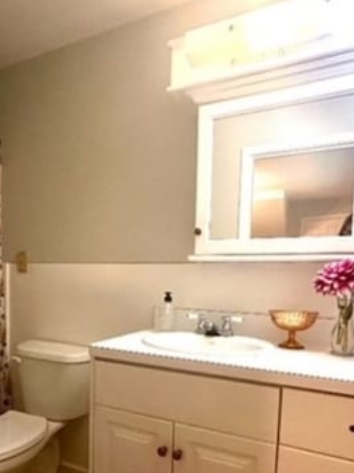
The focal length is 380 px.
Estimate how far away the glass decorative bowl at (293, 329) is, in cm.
128.3
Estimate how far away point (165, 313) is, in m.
1.583
